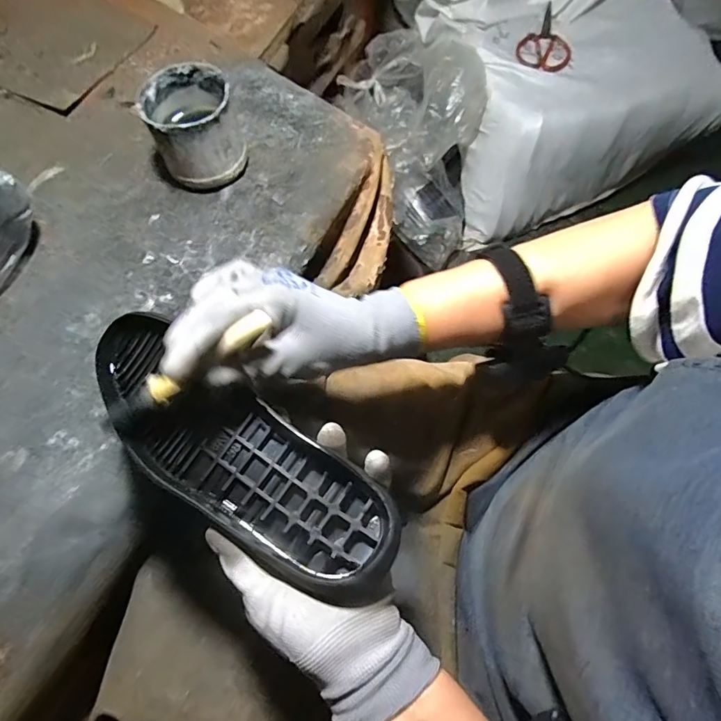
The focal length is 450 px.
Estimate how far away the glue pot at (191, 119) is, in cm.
49.1
